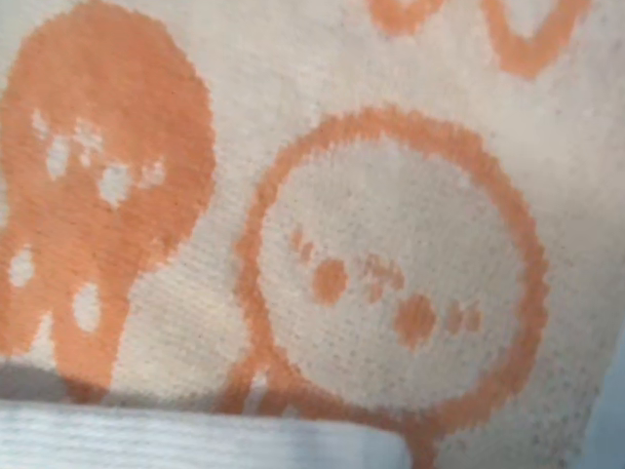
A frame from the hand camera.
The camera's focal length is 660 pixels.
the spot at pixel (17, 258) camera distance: 12.3 centimetres.
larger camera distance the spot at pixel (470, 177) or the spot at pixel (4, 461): The spot at pixel (4, 461).
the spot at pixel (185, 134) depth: 10.8 centimetres.
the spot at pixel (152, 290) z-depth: 11.2 centimetres.
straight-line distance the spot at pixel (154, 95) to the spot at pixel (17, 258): 4.1 centimetres.
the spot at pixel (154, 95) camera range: 11.0 centimetres.
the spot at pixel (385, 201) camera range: 9.7 centimetres.
